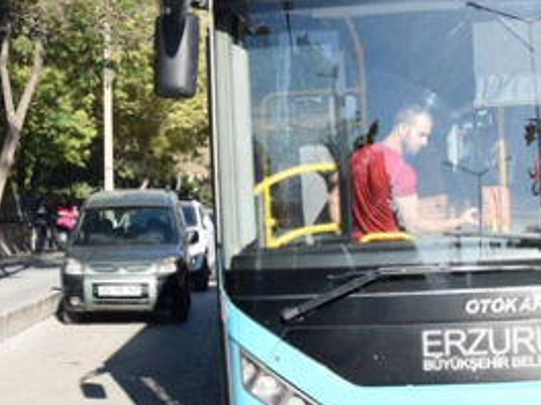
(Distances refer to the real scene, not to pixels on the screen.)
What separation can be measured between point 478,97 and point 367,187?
698mm

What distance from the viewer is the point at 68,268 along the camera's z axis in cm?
1782

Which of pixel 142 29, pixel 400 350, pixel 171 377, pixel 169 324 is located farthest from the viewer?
pixel 142 29

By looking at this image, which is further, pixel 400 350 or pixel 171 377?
pixel 171 377

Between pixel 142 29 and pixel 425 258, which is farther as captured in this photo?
pixel 142 29

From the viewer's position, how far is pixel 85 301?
58.0 feet

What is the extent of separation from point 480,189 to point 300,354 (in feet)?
3.90

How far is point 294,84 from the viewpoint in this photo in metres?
6.55

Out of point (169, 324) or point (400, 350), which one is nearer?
point (400, 350)

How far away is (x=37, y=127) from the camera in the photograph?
124 feet

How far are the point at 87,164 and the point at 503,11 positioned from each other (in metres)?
44.5

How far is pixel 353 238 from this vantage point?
6383 mm

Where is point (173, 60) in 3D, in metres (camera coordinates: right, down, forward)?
(-0.49, -0.72, 6.53)

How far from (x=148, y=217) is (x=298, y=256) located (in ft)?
42.4

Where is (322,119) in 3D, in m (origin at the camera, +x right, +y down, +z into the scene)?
(0.26, -0.41, 6.55)

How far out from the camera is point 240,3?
657 cm

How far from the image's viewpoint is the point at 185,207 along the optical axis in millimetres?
25498

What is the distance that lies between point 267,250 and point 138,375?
6.33 meters

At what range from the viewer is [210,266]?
83.0ft

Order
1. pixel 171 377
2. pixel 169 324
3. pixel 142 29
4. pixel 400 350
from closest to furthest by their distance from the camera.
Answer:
pixel 400 350 < pixel 171 377 < pixel 169 324 < pixel 142 29

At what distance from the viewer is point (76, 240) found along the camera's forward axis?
736 inches

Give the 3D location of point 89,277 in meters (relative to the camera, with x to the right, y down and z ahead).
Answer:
(-2.47, 1.02, 17.63)

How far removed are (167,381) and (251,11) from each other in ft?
19.7
